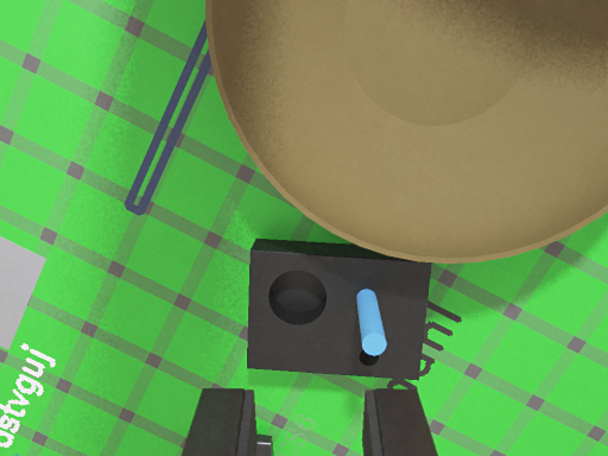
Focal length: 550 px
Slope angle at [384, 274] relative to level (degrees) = 0
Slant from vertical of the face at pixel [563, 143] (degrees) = 58
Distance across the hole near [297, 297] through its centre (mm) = 23
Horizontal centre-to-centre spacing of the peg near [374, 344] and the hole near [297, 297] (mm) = 27
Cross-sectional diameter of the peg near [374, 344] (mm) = 8
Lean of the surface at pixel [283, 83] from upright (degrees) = 58
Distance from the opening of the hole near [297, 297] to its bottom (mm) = 13
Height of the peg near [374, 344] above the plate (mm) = 41
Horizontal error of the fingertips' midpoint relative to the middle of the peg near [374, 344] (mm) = 22
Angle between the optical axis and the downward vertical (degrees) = 14
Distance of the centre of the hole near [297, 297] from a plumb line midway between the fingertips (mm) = 14
